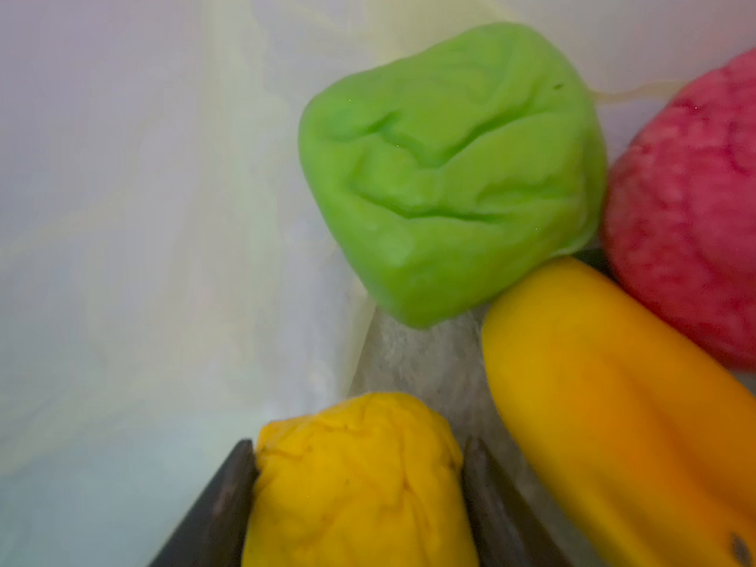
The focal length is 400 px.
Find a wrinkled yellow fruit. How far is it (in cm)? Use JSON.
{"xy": [358, 527], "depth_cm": 7.1}
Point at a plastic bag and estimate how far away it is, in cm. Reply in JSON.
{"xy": [102, 296], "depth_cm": 22.9}
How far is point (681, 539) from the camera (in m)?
0.071
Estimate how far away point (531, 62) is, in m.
0.082
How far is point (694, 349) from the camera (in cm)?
8.3
